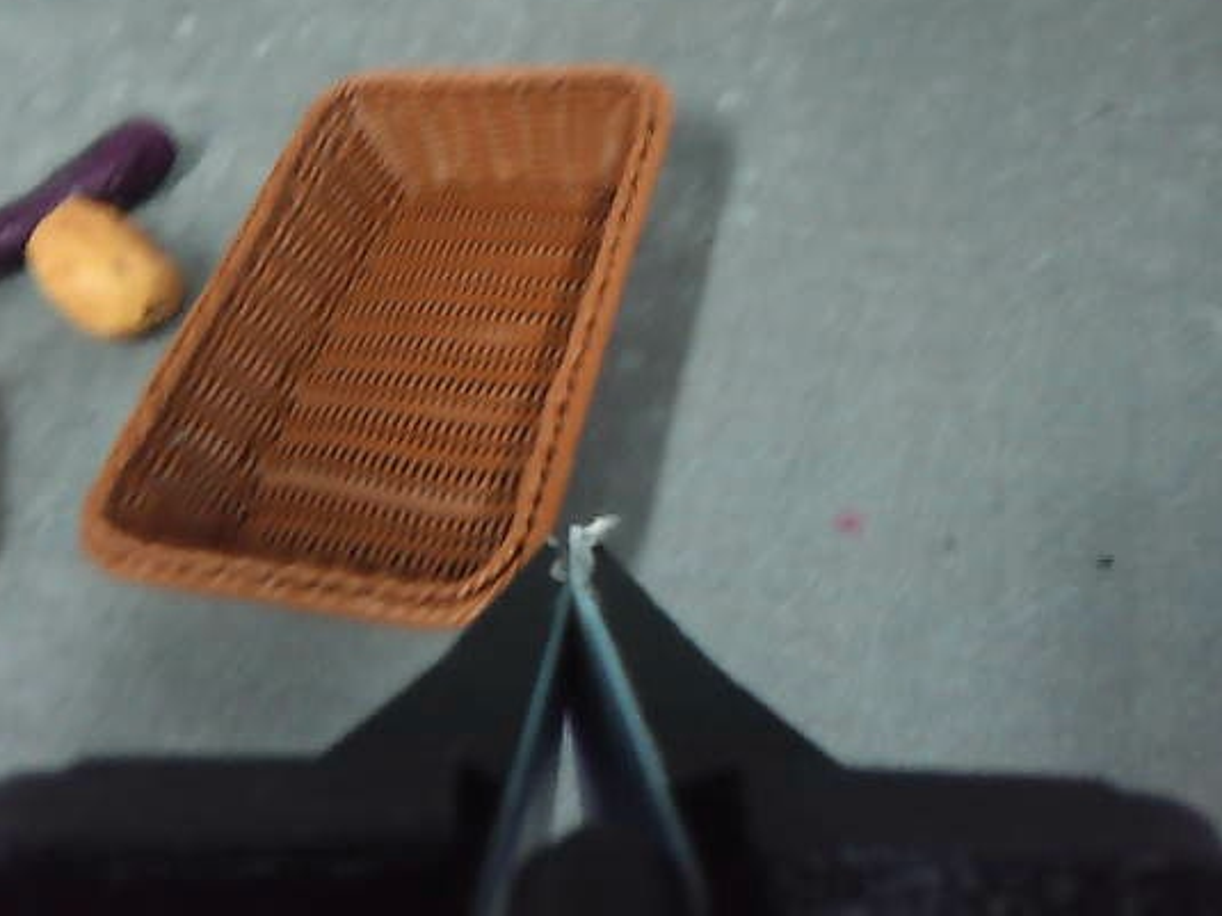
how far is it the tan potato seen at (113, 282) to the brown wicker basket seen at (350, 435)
0.154 m.
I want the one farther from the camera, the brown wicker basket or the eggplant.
The eggplant.
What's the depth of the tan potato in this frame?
0.512 m.
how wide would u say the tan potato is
0.078 m.
